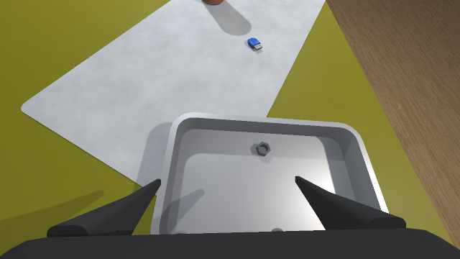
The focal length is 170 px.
Input: Figure out the distance from the fingertips to point <207, 34>. (in cm) Tell me briefly.
Output: Roughly 30.1 centimeters.
Input: Follow the gripper's pointing line: does it get within 3.2 centimeters of the tray near <251, 183>? Return a boolean.
Output: False
Input: distance camera the plug near <254, 44>
(in cm) Tell me briefly.
Output: About 31.6 centimeters from the camera.
